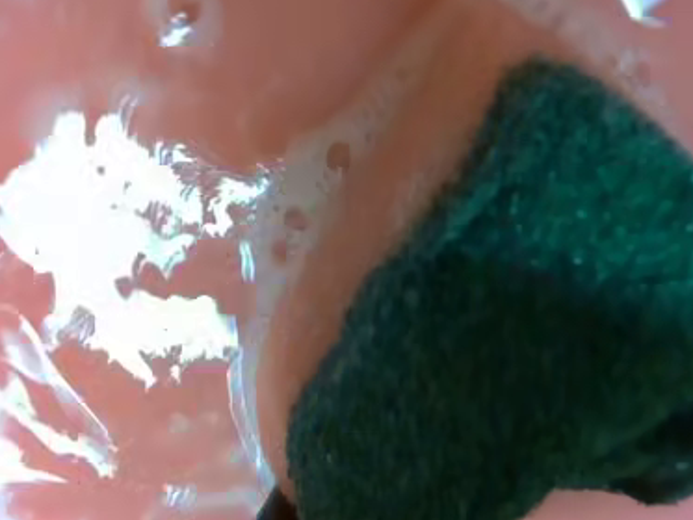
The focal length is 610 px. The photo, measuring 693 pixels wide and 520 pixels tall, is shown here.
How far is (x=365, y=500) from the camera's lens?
7.3cm

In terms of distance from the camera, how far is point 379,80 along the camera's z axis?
67mm

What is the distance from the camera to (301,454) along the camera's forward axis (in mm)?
82

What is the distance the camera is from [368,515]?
71 millimetres

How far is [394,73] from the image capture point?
0.07 metres

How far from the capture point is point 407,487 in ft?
0.24

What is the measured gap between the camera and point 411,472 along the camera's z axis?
7.5 centimetres
